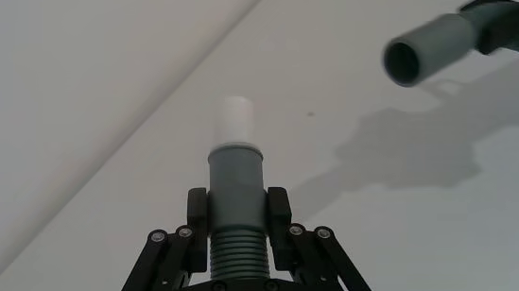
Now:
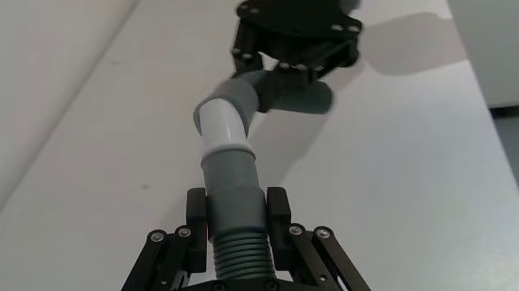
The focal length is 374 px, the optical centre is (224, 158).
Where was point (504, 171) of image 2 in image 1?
out of view
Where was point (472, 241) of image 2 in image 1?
out of view
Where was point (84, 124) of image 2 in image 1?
[257, 38]
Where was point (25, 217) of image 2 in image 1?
[188, 114]
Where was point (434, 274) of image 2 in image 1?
out of view
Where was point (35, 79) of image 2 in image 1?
out of view
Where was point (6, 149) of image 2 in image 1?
[181, 48]
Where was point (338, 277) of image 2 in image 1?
on the gripper
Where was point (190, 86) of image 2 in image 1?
[380, 17]
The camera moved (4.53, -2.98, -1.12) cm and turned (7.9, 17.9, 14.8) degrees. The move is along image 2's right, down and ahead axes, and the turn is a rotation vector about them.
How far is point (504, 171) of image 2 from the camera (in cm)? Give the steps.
In image 1: out of view, so can't triangulate
Depth by eye ≈ 32.4 cm
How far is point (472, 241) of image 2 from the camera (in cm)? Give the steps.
In image 1: out of view, so can't triangulate
Depth by eye ≈ 29.2 cm
